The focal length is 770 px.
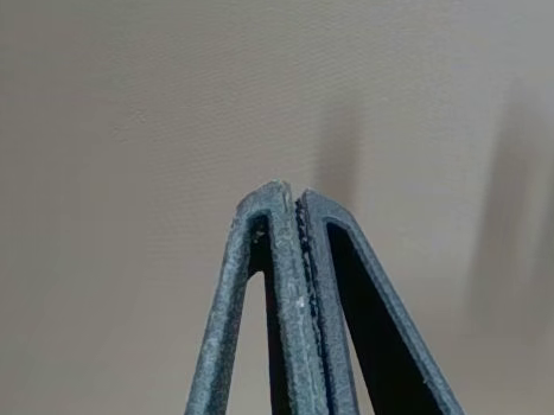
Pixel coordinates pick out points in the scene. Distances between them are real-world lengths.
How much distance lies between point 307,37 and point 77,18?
0.131 meters

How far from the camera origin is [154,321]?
0.576 metres

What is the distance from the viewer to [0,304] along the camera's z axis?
0.548 meters

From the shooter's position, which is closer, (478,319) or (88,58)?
(88,58)

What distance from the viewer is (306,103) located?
0.480m

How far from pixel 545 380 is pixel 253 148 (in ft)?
1.192

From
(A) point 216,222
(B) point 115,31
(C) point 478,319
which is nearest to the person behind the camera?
(B) point 115,31

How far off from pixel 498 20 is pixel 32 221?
318 millimetres

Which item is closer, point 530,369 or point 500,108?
point 500,108

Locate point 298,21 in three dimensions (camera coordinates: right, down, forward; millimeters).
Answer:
(11, -106, 446)

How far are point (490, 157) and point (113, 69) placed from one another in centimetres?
25.1

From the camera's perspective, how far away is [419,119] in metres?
0.498

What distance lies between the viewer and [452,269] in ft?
1.915

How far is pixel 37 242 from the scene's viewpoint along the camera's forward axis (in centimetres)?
51.9

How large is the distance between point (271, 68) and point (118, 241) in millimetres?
162

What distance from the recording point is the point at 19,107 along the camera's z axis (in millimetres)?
456

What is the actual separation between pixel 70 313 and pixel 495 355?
0.349 m

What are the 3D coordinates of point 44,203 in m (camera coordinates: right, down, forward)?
(-0.153, -0.003, 0.500)

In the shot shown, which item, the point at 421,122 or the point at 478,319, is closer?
the point at 421,122

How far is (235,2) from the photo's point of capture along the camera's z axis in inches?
17.11

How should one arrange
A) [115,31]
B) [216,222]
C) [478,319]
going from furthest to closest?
[478,319]
[216,222]
[115,31]

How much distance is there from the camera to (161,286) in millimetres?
555

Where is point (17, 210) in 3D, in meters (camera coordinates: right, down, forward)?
(-0.172, 0.002, 0.501)
